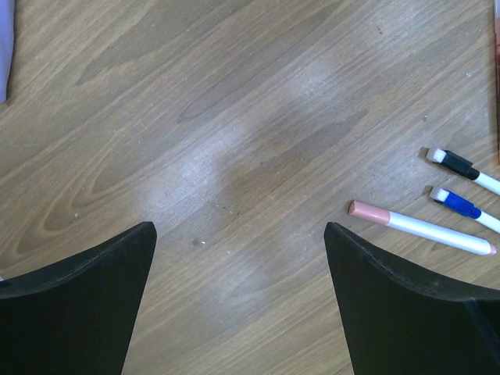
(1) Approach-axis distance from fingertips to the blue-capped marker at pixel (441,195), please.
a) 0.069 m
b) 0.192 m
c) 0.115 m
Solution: a
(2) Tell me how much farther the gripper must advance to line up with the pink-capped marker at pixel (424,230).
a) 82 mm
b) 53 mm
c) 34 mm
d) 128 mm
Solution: b
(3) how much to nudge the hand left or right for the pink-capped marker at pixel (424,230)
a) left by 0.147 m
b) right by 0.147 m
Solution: b
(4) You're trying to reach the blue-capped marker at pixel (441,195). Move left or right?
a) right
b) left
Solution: a
